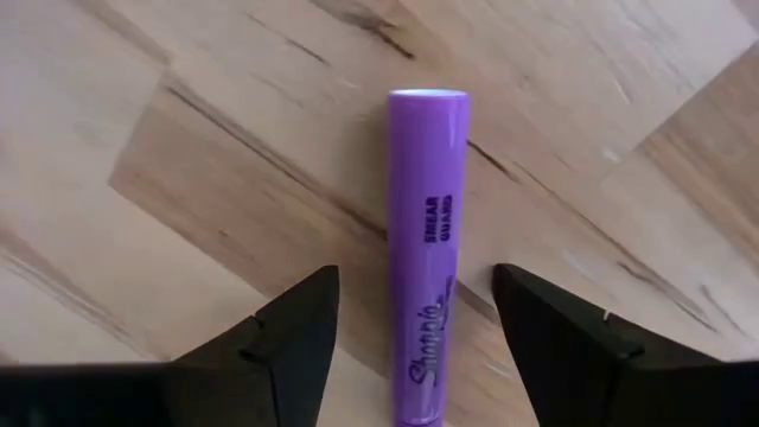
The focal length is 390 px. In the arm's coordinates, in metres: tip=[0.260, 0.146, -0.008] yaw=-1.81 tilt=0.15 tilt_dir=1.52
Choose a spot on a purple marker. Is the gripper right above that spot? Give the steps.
Purple marker: pixel (428, 255)
Spot straight below the gripper: (423, 278)
Offset right in the image ~ 0.002 m
Offset up in the image ~ 0.015 m
Image right, in the arm's axes = (cos(yaw), sin(yaw)) = (cos(-1.81), sin(-1.81)) = (-0.237, -0.972)
Image up, in the arm's axes = (-sin(yaw), cos(yaw)) = (0.972, -0.237)
Move = offset right * image right + offset up * image up = 0.002 * (-0.237, -0.972) + 0.015 * (0.972, -0.237) = (0.014, -0.005) m
New position = tip + move = (0.260, 0.146) + (0.014, -0.005) = (0.274, 0.141) m
Length of the move = sqrt(0.014**2 + (-0.005)**2) = 0.015 m
Lined up (within 0.02 m)? 0.015 < 0.02, so yes
